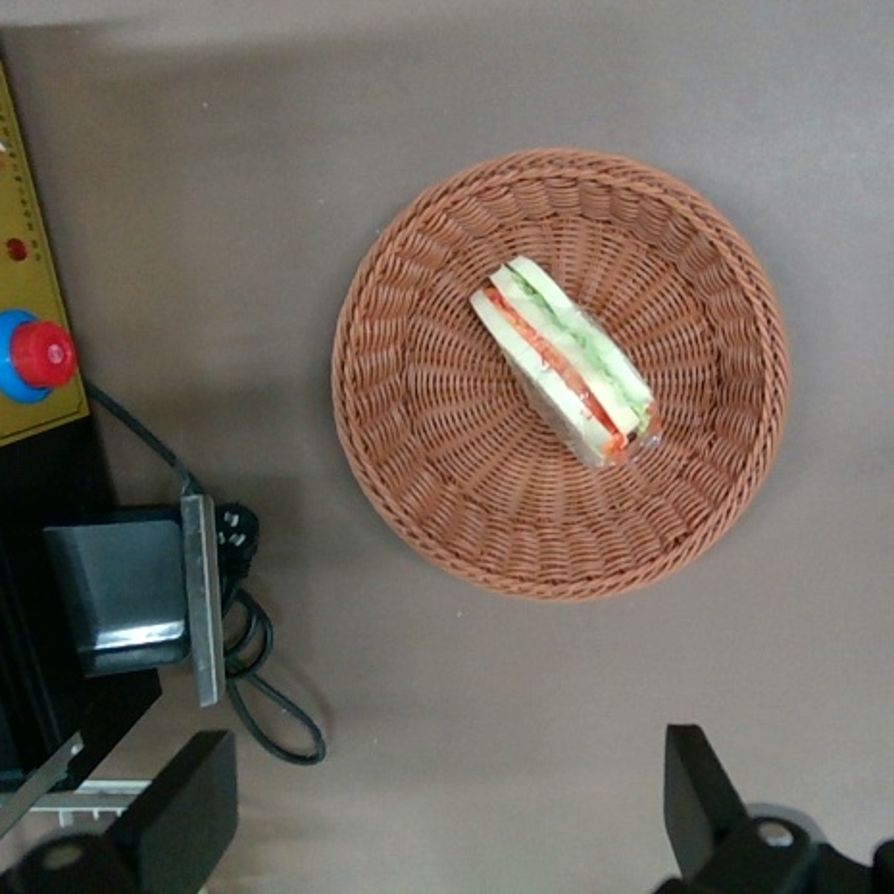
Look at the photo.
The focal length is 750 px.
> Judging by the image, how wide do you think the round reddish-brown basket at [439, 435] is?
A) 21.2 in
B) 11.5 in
B)
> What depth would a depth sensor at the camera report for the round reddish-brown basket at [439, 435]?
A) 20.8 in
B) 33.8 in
A)
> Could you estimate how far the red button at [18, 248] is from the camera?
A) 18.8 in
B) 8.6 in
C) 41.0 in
A)
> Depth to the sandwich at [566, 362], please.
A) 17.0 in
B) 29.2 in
A)
